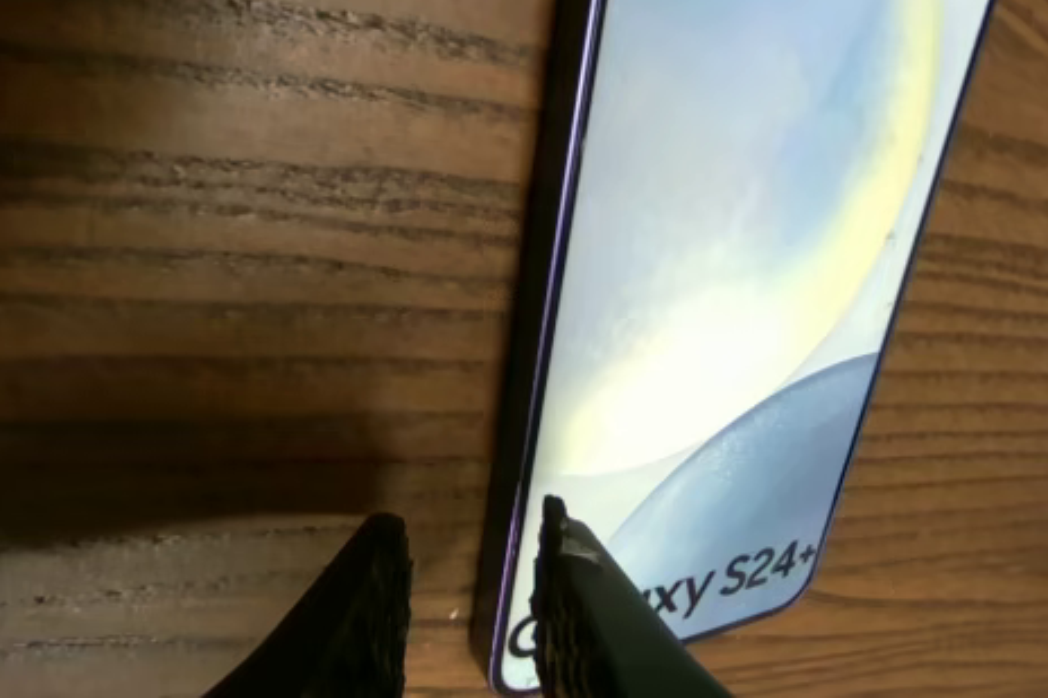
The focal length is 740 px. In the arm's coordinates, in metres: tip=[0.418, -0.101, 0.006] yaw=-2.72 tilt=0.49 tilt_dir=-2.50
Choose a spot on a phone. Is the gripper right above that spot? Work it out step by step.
Phone: at (771, 10)
Where the gripper would land: (432, 493)
Error right in the picture ≈ 0.046 m
Error up in the picture ≈ 0.067 m
Picture right, in the arm's axes = (cos(yaw), sin(yaw)) = (cos(-2.72), sin(-2.72)) = (-0.912, -0.409)
Picture up, in the arm's axes = (-sin(yaw), cos(yaw)) = (0.409, -0.912)
Move = error right · picture right + error up · picture up = 0.046 · (-0.912, -0.409) + 0.067 · (0.409, -0.912) = (-0.015, -0.080) m
Goal = tip + move = (0.418, -0.101) + (-0.015, -0.080) = (0.403, -0.181) m
Length of the move = √((-0.015)² + (-0.080)²) = 0.081 m
Lined up (within 0.02 m)? 0.081 ≥ 0.02, so no
